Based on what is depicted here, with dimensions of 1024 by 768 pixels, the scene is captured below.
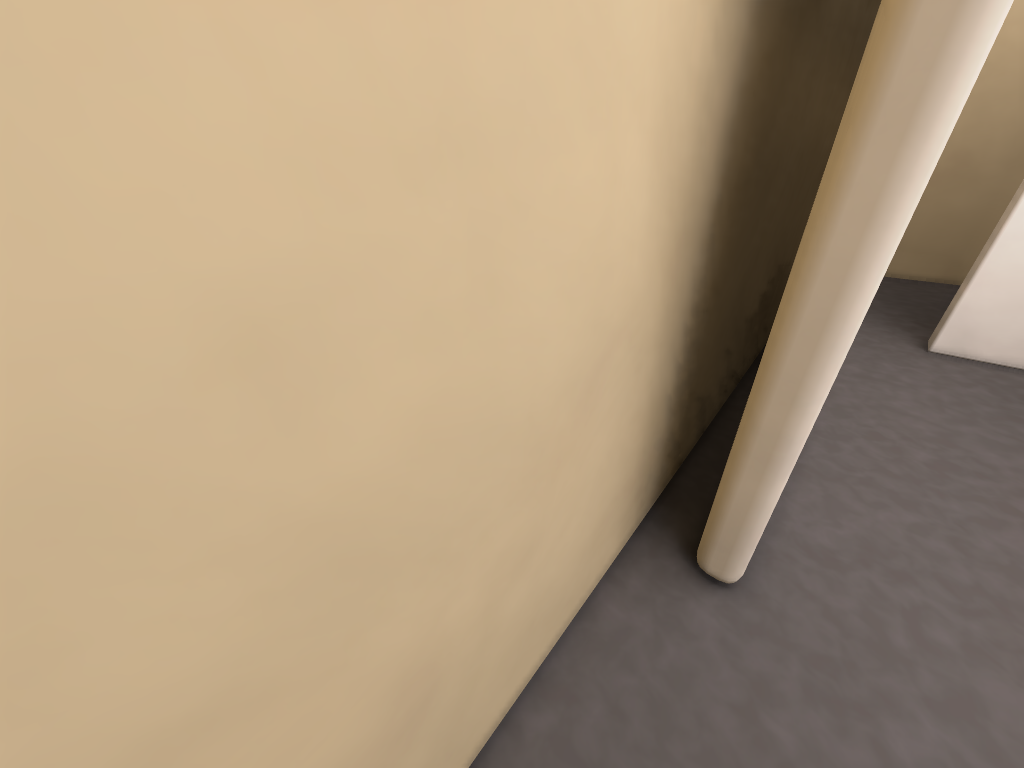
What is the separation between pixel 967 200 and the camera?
1700 mm

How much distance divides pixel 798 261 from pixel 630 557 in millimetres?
601

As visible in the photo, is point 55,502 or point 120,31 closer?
point 120,31

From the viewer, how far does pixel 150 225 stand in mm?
125

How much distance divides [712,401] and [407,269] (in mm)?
1003

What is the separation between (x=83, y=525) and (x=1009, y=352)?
6.768 feet

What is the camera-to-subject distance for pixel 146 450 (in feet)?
0.469

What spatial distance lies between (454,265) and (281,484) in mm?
150

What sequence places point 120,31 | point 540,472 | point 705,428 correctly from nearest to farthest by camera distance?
1. point 120,31
2. point 540,472
3. point 705,428

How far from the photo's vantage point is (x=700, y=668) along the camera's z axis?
595 millimetres

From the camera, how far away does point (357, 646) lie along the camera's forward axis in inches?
10.53

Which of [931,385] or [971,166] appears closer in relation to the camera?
[931,385]

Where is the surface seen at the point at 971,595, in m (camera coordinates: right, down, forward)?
(0.808, 0.372, 0.658)

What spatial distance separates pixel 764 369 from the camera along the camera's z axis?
487 mm

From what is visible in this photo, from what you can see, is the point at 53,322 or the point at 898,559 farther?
the point at 898,559

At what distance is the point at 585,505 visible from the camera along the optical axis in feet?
1.727

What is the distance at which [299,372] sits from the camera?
17.6 cm

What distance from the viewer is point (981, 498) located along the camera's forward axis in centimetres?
82.1

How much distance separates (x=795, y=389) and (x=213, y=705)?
597mm

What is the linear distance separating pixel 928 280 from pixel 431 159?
276.5cm

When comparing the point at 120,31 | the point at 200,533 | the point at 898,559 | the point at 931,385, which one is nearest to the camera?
the point at 120,31

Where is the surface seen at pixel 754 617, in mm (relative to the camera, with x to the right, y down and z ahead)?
(422, 406, 651)

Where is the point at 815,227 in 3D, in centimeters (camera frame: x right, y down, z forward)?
(31.7, -16.4, 39.1)
